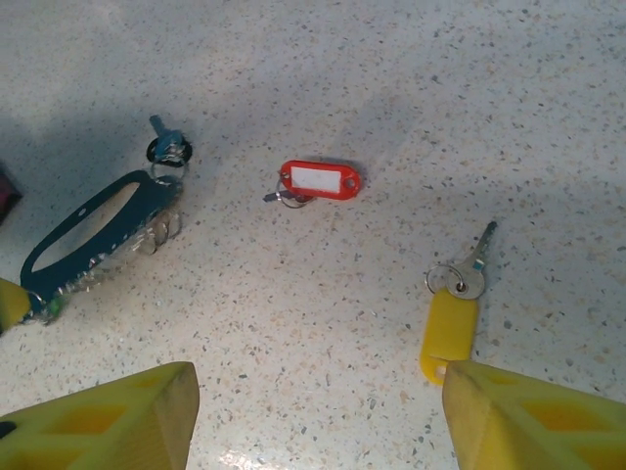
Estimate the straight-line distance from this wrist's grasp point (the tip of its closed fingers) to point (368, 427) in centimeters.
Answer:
12.0

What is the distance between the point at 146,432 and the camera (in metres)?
0.069

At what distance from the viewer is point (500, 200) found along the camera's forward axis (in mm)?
195

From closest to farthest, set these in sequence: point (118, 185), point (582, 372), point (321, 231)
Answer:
point (582, 372) < point (321, 231) < point (118, 185)

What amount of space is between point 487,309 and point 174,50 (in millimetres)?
324

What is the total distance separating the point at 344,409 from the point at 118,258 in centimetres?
20.8

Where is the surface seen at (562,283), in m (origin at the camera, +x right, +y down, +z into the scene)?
(0.114, 0.020, 0.175)

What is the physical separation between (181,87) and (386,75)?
0.176m

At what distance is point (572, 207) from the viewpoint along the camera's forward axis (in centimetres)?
18.1

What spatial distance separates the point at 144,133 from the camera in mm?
322

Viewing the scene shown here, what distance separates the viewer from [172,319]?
261mm

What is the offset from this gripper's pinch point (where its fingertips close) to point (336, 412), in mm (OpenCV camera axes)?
(11, 57, 109)

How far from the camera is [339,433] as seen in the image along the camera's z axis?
19.8 centimetres

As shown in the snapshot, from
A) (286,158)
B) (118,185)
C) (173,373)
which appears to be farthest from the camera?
(118,185)

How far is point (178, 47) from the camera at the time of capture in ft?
1.090

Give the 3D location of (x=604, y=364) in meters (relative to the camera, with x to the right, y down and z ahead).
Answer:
(0.124, 0.054, 0.162)

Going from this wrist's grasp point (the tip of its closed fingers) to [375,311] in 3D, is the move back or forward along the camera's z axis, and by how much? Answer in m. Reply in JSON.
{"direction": "forward", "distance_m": 0.114}

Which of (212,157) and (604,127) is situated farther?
(212,157)

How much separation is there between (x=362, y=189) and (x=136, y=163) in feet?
0.657

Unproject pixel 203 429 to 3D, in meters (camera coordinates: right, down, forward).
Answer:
(-0.067, 0.115, 0.231)

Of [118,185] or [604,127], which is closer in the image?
[604,127]

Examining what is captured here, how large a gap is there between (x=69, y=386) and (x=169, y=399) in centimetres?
26.8

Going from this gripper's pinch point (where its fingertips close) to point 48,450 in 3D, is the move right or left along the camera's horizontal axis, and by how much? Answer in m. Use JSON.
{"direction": "left", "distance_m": 0.043}

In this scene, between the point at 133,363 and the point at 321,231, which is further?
the point at 133,363

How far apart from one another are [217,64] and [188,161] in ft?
0.276

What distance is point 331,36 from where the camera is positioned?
0.873ft

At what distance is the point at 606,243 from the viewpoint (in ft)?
0.564
